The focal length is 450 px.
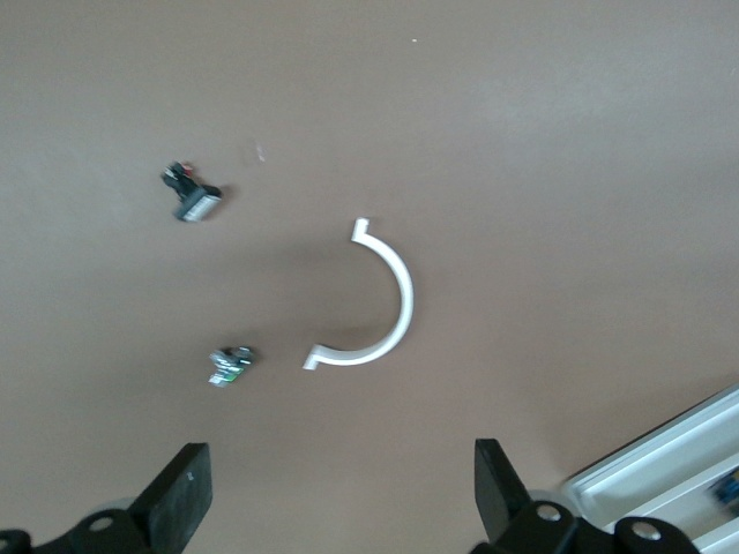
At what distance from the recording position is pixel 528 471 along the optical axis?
1.871 ft

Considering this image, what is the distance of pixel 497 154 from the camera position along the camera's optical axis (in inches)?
19.12

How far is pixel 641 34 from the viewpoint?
0.447 meters

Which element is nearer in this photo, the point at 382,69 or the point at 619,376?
the point at 382,69

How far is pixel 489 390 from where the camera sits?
54.9cm

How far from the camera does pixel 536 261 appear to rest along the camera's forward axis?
20.01 inches

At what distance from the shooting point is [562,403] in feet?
1.786

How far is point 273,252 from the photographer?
0.533 meters

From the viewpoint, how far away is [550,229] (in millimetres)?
499

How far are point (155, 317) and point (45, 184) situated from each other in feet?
0.677

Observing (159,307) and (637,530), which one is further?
(159,307)

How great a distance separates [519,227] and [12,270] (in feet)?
2.074

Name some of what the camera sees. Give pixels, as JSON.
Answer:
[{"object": "white half-ring", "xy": [407, 300]}]

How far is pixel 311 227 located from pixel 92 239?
27.6 centimetres

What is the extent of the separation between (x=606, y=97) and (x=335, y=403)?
0.467 m

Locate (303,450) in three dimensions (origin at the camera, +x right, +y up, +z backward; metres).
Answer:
(-0.093, -0.224, -0.593)

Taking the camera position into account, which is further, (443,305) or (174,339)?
(174,339)

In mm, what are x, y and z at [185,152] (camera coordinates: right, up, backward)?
(-217, 150, -515)
